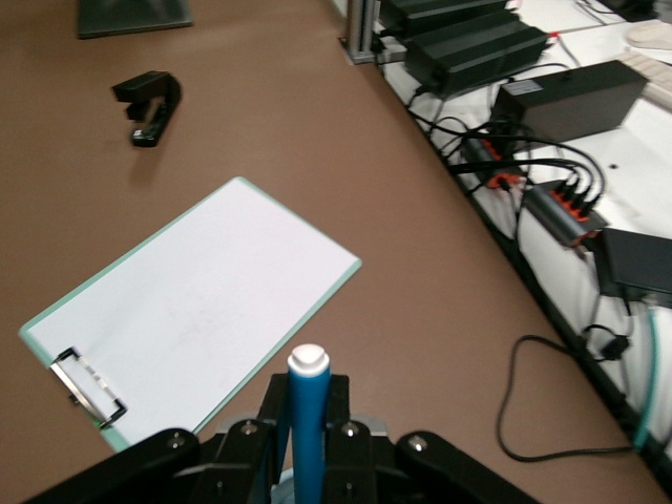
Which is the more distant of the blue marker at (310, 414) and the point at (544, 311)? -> the point at (544, 311)
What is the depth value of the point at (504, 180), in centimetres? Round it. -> 57 centimetres
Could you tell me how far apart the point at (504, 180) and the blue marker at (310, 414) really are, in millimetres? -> 511 millimetres
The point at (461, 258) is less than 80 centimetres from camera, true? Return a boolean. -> true
